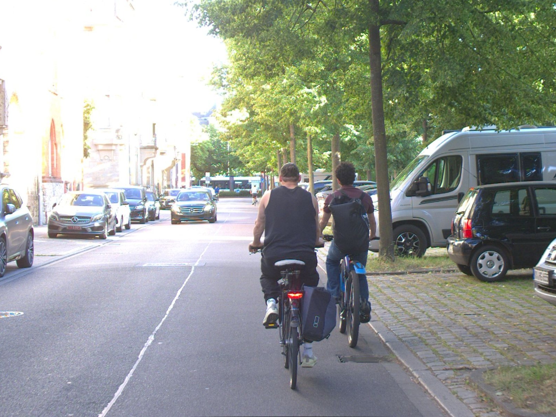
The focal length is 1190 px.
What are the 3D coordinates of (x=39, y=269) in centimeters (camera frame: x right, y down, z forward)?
(-448, 114, 2237)

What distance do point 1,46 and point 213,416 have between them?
29595mm

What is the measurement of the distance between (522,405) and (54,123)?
133 feet

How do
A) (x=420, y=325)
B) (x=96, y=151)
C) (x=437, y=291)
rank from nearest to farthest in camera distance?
(x=420, y=325), (x=437, y=291), (x=96, y=151)

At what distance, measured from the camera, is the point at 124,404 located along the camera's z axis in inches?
336

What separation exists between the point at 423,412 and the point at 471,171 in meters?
14.2

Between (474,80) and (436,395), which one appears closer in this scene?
(436,395)

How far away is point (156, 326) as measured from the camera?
13133 mm

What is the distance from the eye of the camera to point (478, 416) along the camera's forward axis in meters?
7.99

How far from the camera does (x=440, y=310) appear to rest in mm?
14222

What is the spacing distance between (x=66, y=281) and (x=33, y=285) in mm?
801

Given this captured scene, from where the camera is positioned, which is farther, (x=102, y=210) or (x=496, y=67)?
(x=102, y=210)

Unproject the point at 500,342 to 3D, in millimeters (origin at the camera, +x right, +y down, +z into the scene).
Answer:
(2120, 1266, 11320)

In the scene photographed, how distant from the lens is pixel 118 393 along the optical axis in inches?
355

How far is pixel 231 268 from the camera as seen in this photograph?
70.4 ft

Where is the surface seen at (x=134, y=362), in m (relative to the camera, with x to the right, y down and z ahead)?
(-1.27, 1.36, 10.55)

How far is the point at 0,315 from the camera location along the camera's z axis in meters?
14.5

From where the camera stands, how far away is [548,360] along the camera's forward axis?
10139 mm

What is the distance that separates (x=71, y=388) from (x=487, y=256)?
9451 mm

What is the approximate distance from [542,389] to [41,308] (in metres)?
8.49

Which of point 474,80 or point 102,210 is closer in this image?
point 474,80

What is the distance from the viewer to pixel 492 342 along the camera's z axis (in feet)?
37.4

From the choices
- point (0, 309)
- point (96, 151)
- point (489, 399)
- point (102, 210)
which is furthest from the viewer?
point (96, 151)
